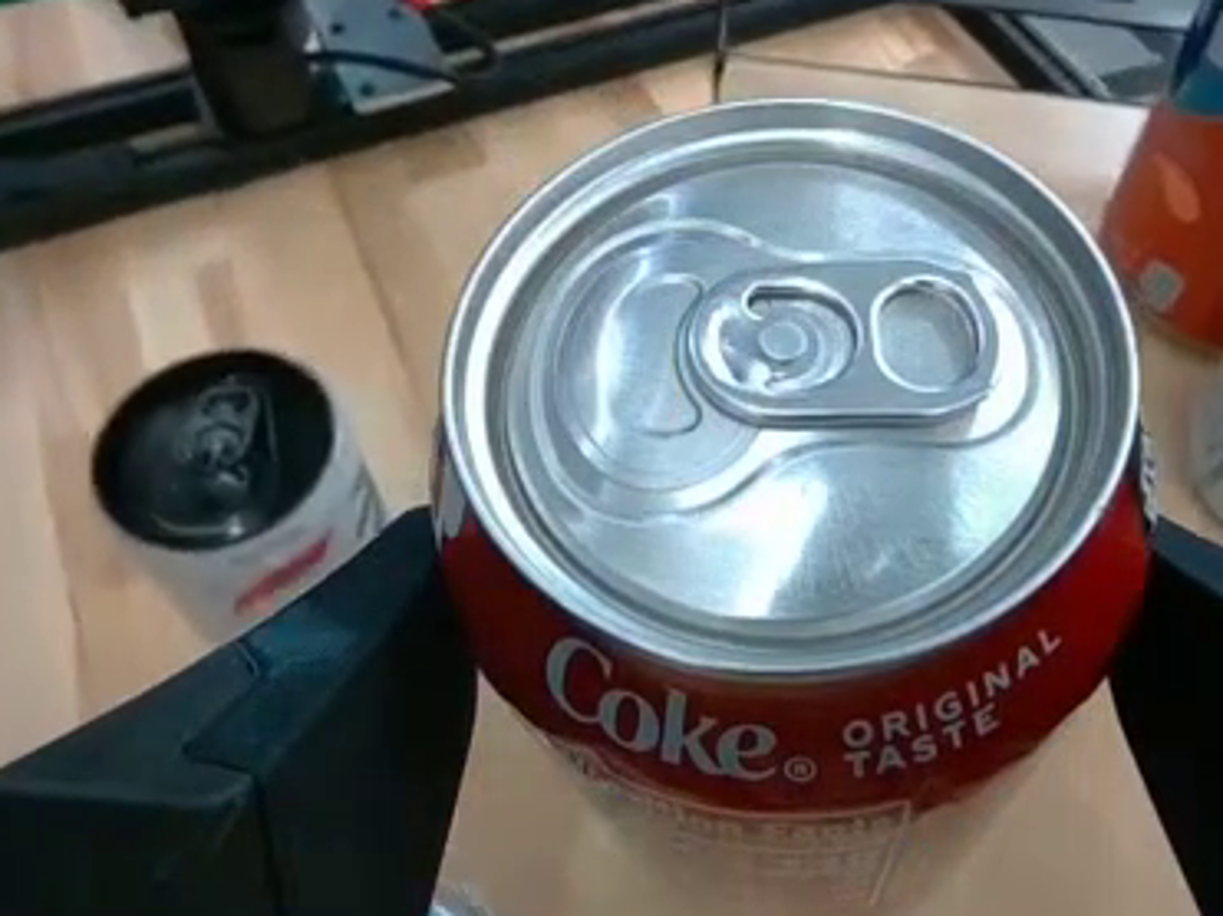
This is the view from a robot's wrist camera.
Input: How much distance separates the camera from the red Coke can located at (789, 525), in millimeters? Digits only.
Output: 80
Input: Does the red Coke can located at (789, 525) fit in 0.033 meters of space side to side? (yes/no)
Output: No.
